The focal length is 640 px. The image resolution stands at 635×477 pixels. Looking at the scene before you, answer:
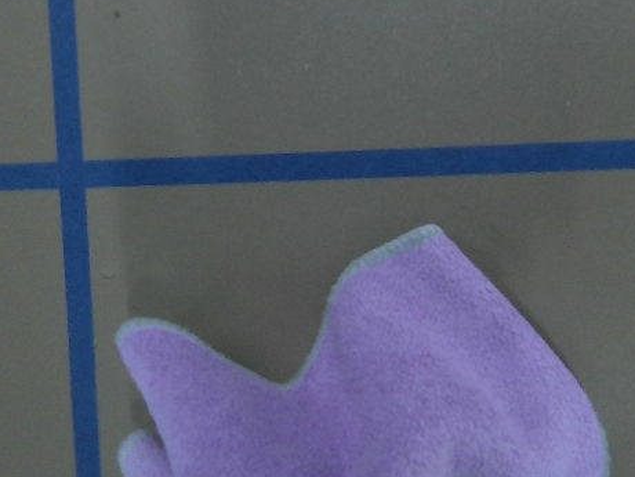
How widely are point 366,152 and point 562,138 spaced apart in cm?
6.8

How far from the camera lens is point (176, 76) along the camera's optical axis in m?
0.23

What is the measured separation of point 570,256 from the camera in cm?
21.9

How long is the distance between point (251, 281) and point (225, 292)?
0.035 ft

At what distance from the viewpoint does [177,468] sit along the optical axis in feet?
0.67

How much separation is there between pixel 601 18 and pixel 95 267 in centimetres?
20.0

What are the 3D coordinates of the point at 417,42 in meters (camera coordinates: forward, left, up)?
(0.220, -0.035, 0.068)

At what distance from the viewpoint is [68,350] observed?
0.25 metres

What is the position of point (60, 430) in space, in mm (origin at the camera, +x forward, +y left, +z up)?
(251, 99, -74)

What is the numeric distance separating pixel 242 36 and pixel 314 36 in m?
0.03

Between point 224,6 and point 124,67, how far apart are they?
4.3 centimetres

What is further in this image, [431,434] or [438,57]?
[438,57]

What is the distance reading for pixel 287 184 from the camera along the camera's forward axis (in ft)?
0.76

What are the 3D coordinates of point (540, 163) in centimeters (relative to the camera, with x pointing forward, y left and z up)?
(21.8, -7.7, 2.6)

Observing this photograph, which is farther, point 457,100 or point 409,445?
point 457,100

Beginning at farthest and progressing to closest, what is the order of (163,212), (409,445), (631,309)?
(163,212), (631,309), (409,445)

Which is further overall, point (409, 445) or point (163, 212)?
point (163, 212)

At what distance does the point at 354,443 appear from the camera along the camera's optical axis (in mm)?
207

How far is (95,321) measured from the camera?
245mm

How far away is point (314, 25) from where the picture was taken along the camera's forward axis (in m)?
0.22

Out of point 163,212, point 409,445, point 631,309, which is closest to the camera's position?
point 409,445

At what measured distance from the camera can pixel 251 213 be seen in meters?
0.23

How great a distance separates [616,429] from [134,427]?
17.7 centimetres
